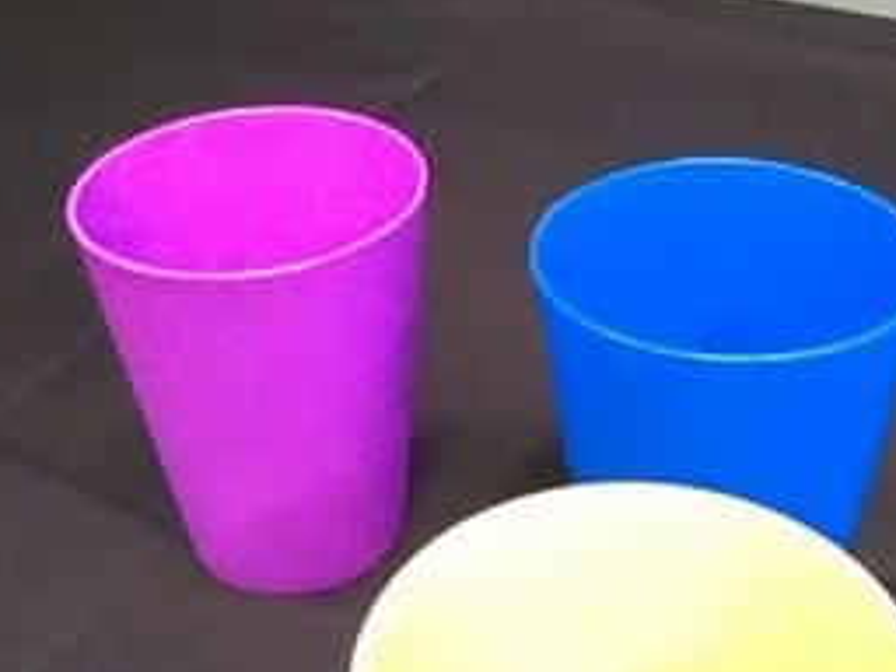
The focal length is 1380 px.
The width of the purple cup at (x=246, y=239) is 5.2 centimeters.
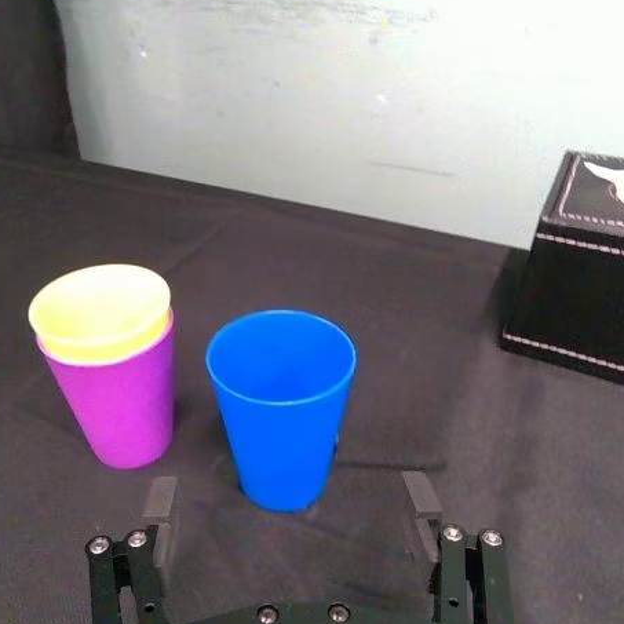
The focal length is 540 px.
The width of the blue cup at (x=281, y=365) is 5.5 centimeters.
